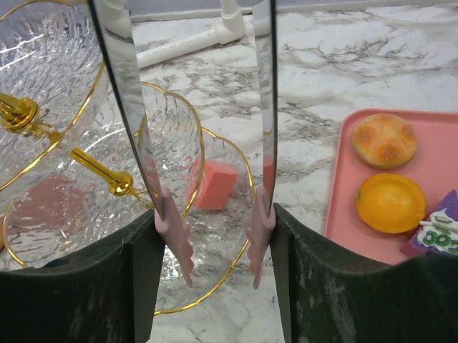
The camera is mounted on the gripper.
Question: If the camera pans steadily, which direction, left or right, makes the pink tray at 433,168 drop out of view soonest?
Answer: left

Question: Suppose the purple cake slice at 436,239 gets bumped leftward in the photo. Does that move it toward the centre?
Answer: yes

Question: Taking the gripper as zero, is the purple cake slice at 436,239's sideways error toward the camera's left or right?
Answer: right

